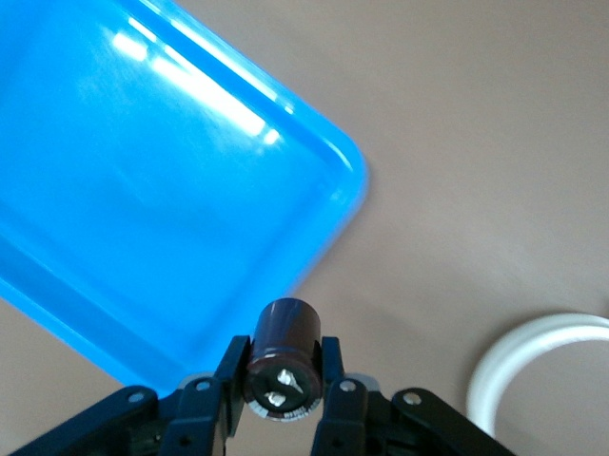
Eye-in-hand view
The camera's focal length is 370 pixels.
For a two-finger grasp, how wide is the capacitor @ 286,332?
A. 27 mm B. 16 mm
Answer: A
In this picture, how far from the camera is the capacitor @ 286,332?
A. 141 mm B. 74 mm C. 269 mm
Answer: A
